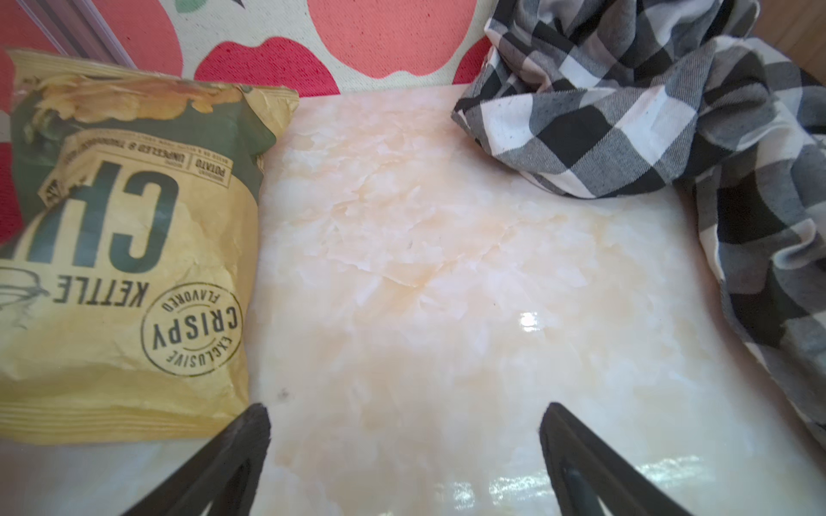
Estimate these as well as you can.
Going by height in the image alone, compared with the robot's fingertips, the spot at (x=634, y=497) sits lower.
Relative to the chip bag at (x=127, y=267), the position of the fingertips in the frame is lower.
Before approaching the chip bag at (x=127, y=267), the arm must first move 143 mm to the left and 17 mm up.
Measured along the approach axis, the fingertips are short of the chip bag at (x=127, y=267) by 65 mm.
